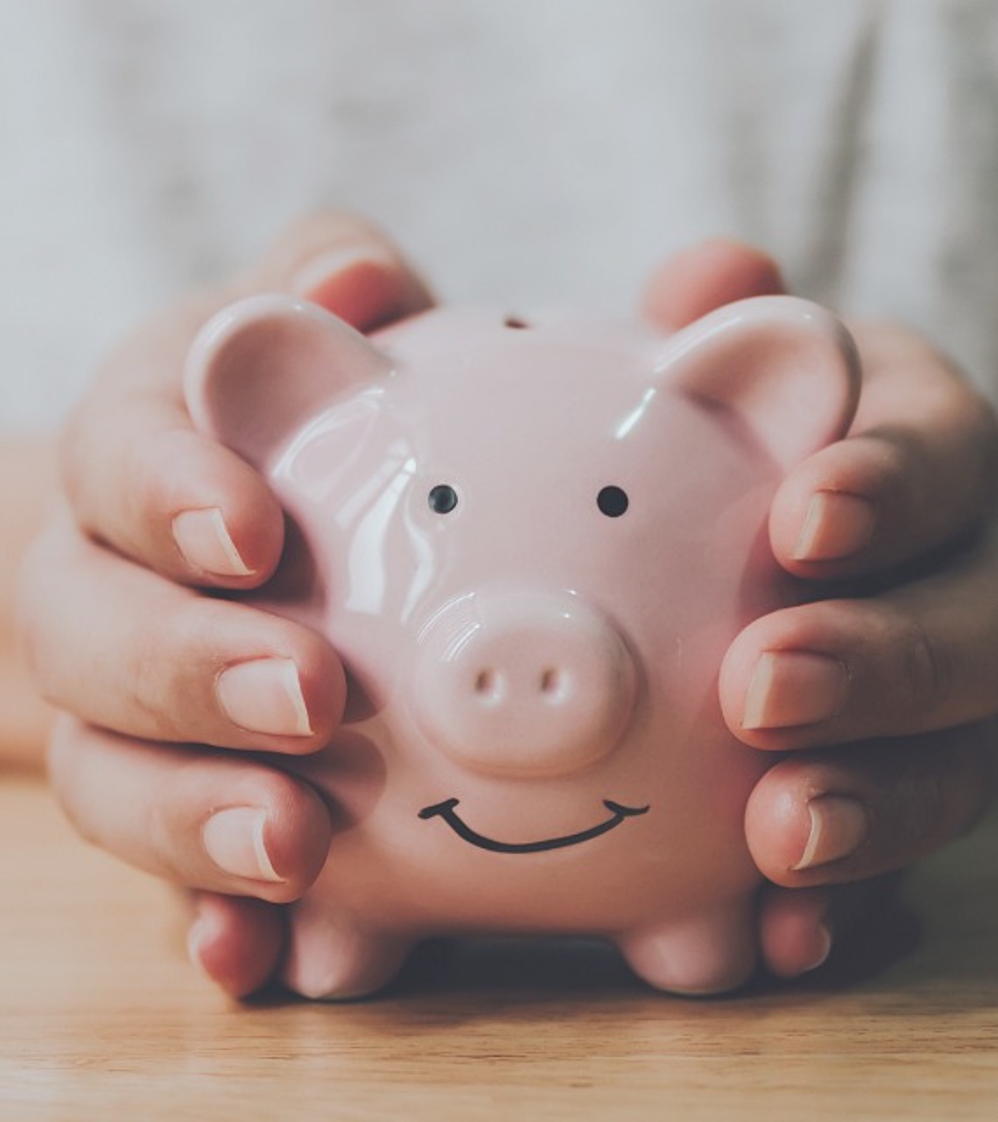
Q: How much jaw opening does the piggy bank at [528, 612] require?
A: approx. 70 millimeters
